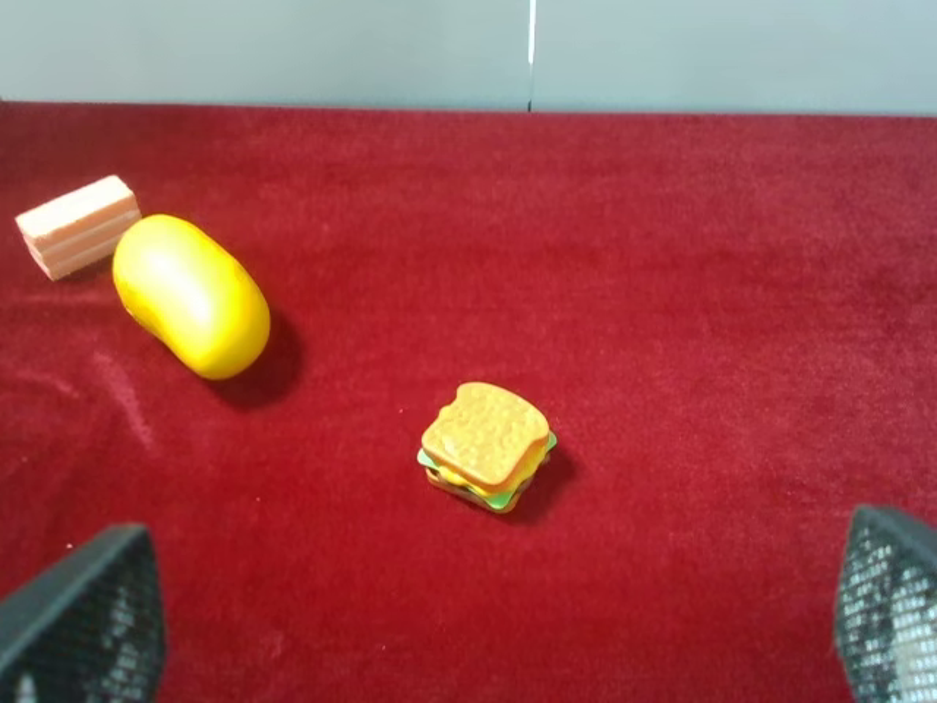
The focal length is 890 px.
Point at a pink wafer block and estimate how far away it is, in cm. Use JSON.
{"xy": [76, 226], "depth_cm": 53.3}
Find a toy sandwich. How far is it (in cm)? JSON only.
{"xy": [488, 443], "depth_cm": 42.6}
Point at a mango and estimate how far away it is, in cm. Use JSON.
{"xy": [192, 293], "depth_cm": 46.3}
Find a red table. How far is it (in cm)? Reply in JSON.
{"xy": [704, 293], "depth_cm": 53.1}
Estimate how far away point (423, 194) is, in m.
0.596
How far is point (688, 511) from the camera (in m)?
0.433
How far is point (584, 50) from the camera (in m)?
0.651
